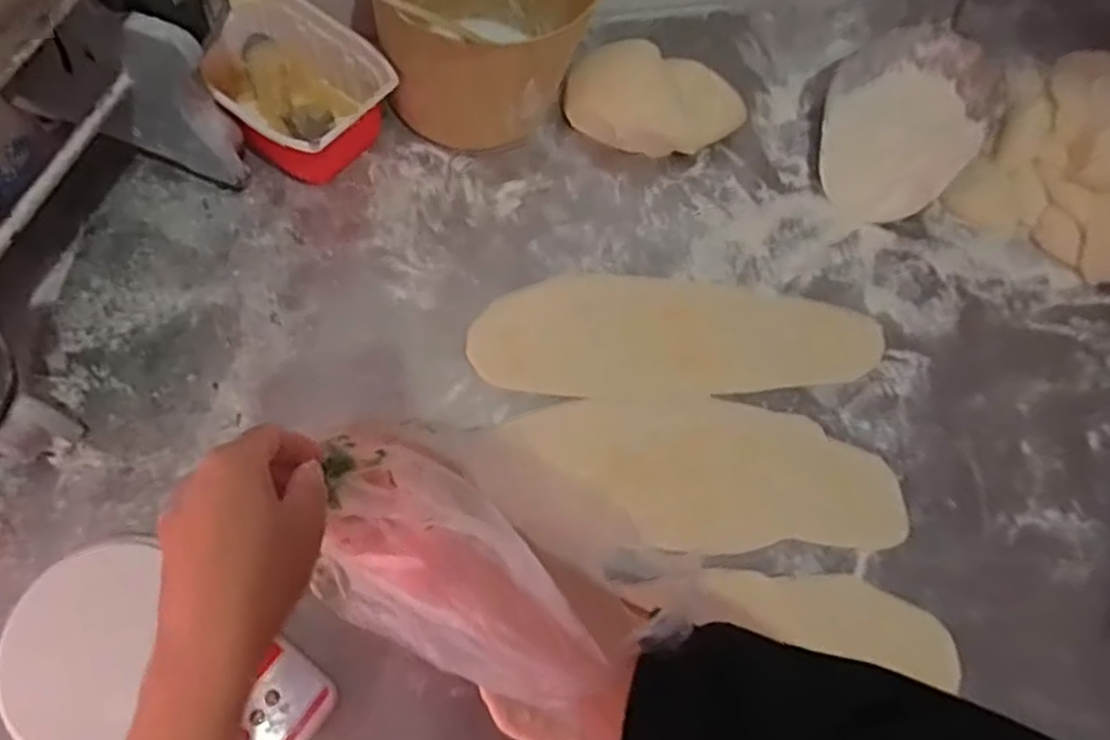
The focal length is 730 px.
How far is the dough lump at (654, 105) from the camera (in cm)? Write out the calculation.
Endpoints: (573, 66), (732, 133)
Actual size ≈ 17.0 cm
Apparent size = √((732 − 573)² + (133 − 66)²) = 173 px
Depth = focal length × actual size ÷ apparent size = 730 × 17.0 ÷ 173 = 71.7 cm
